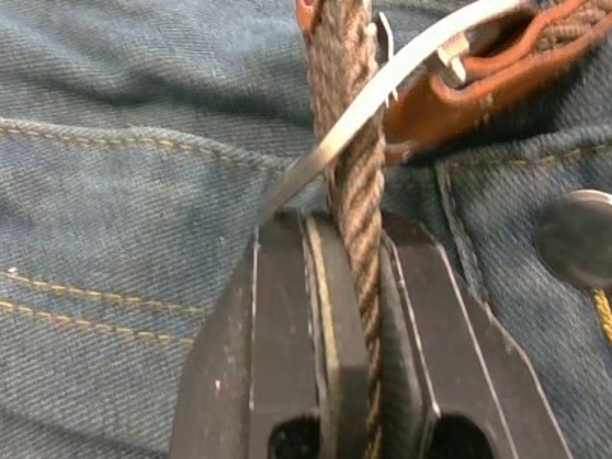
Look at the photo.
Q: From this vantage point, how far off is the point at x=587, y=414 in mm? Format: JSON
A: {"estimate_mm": 83}
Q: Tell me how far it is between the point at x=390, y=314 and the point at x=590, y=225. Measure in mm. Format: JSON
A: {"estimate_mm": 39}
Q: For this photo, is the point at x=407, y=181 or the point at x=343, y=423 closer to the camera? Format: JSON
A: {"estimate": "point at x=343, y=423"}
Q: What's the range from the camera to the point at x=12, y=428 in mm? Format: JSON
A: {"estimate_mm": 96}
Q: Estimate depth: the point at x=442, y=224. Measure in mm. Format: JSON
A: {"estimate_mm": 101}
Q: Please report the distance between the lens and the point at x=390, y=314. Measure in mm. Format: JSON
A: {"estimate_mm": 66}
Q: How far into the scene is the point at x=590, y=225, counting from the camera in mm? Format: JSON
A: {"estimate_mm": 86}
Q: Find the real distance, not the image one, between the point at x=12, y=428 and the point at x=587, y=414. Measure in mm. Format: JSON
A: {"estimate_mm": 87}
